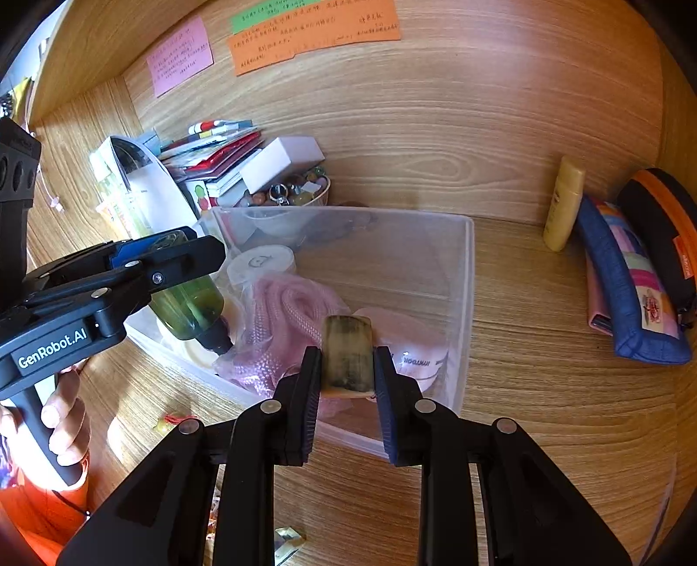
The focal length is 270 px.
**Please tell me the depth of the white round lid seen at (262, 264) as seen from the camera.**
0.236 meters.

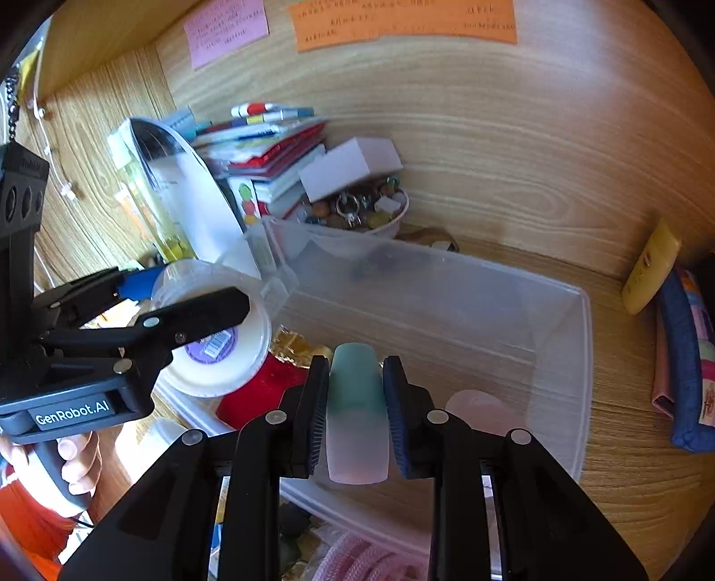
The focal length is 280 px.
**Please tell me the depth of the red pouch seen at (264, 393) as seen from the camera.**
0.182 meters.

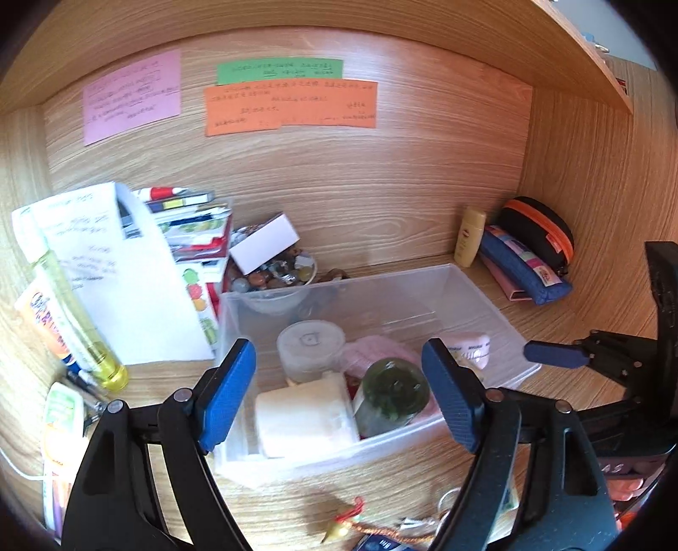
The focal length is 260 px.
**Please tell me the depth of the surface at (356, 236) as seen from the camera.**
0.379 meters.

